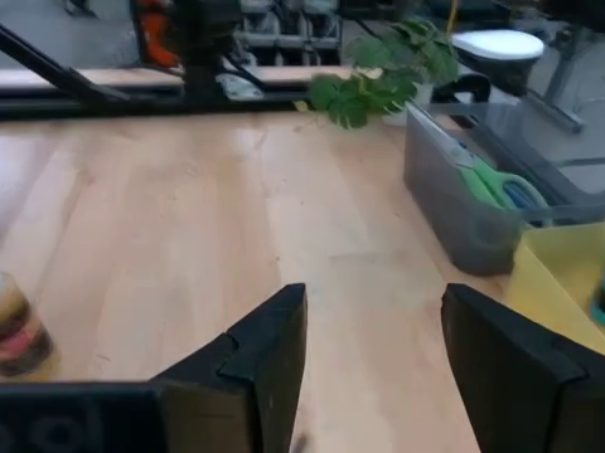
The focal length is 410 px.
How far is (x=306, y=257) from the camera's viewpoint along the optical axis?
37.2 cm

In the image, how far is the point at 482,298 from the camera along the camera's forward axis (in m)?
0.090

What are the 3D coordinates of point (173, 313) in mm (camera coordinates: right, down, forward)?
(-99, 68, 323)

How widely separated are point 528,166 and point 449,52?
17.5 centimetres

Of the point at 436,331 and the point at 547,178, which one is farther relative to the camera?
the point at 547,178

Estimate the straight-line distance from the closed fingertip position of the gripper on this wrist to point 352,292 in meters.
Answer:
0.237

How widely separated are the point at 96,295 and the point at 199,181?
169mm

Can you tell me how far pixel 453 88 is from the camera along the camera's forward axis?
59.9 centimetres

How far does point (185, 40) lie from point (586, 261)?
1.680ft

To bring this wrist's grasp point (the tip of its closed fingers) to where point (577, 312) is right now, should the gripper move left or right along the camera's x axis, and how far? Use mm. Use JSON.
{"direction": "right", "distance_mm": 153}

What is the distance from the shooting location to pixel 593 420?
0.049m

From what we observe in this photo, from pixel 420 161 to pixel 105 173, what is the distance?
0.346 metres

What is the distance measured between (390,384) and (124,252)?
25.4 centimetres

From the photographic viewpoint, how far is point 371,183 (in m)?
0.466

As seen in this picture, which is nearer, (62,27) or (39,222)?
(39,222)

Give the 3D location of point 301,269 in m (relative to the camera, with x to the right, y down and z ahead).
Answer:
(0.000, 0.038, 0.361)

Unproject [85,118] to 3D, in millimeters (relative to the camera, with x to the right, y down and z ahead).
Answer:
(-288, -144, 562)

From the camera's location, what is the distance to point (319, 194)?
0.447 m

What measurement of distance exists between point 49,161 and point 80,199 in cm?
9.1

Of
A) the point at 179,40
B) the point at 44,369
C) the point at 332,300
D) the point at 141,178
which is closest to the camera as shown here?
the point at 44,369

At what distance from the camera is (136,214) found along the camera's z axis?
41.3cm

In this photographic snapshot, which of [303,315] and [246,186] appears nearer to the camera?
[303,315]

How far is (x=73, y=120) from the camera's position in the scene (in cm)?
55.8

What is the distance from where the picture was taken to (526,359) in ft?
0.209

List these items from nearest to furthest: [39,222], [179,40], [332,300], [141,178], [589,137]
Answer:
[332,300], [39,222], [141,178], [179,40], [589,137]

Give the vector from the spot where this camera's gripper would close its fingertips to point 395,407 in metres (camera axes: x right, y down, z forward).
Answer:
(0.043, 0.102, 0.158)

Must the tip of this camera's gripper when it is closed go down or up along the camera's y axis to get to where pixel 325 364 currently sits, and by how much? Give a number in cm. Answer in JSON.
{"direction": "down", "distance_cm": 8.1}
